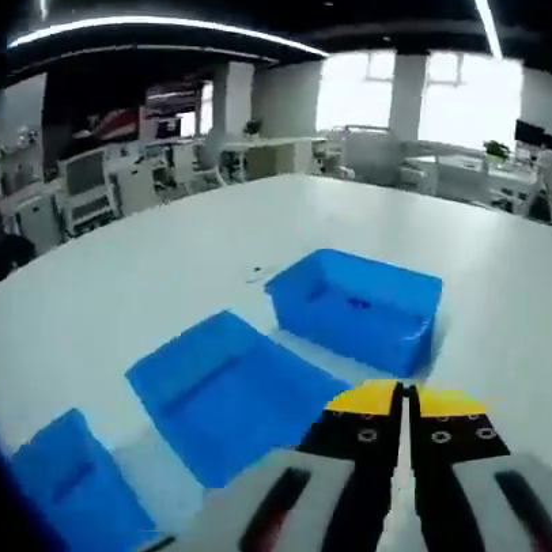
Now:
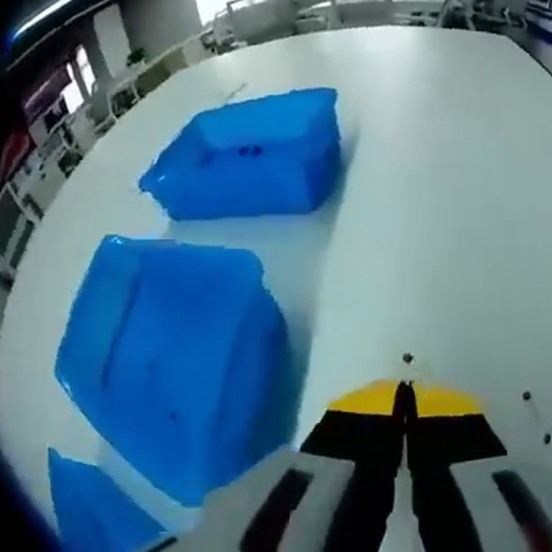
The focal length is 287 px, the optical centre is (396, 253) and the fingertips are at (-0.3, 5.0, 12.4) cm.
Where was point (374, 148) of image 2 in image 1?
[456, 339]
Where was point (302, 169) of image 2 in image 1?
[403, 343]
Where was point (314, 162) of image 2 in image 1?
[413, 341]
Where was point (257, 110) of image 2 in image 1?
[374, 272]
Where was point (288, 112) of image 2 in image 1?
[399, 284]
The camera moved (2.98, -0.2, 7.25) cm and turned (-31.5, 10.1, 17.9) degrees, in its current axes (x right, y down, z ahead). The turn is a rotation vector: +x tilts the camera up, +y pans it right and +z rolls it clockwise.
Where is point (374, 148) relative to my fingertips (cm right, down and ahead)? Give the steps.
In image 1: (456, 339)
Lens distortion: too large to triangulate
Depth by eye ~ 24.6 cm
Right of the camera ~ -2.0 cm
Down from the camera ~ -9.5 cm
From the fingertips = (right, down, depth) - fingertips = (-2.0, -9.5, 24.6) - (-0.3, 5.0, 12.4) = (-1.7, -14.5, 12.2) cm
Between the fingers? no
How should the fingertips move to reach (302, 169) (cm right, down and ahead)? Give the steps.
In image 1: (403, 343)
Lens distortion: too large to triangulate
Depth by eye ~ 16.6 cm
Right of the camera ~ -5.9 cm
Down from the camera ~ -5.3 cm
From the fingertips = (right, down, depth) - fingertips = (-5.9, -5.3, 16.6) - (-0.3, 5.0, 12.4) = (-5.6, -10.3, 4.2) cm
Between the fingers? no
